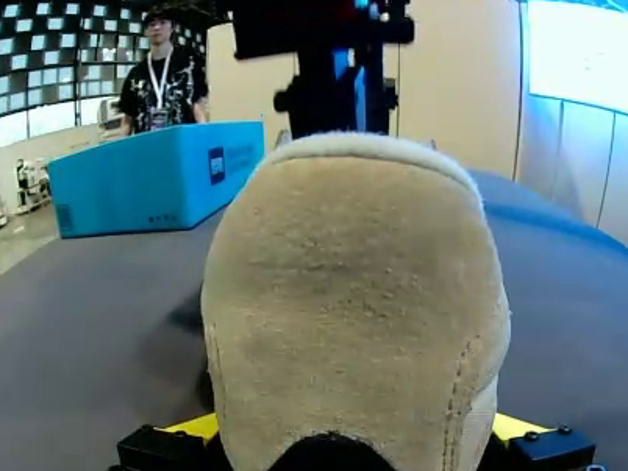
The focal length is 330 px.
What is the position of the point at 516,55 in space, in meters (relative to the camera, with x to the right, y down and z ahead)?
(1.222, -1.237, 1.610)

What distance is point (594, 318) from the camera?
0.18m

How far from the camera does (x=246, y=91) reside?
2.49m

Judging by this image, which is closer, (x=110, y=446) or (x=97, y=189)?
(x=110, y=446)

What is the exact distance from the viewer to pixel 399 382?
2.50 inches

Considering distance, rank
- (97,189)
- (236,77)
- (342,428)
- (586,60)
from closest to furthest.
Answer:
1. (342,428)
2. (97,189)
3. (586,60)
4. (236,77)

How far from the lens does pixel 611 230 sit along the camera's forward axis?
1.77 metres

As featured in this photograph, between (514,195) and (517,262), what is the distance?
0.39 meters

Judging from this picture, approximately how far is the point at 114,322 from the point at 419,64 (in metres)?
2.25

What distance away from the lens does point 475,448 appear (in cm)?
6.1

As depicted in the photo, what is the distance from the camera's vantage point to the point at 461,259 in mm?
65

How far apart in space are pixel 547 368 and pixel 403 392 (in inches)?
5.84

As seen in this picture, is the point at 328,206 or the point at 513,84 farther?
the point at 513,84

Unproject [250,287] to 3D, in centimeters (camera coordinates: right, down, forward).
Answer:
(-1.4, 1.1, 7.3)

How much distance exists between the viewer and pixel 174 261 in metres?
0.33

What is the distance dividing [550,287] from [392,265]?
0.26 m

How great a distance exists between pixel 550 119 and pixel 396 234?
2.22 m

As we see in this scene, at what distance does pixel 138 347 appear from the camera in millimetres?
191

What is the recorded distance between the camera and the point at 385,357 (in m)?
0.07

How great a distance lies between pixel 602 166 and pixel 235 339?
2640mm

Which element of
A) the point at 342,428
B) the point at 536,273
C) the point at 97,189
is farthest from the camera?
the point at 97,189

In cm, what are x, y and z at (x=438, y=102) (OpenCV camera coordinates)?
(78.1, -91.3, 195.7)

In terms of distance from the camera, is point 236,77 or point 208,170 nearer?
point 208,170
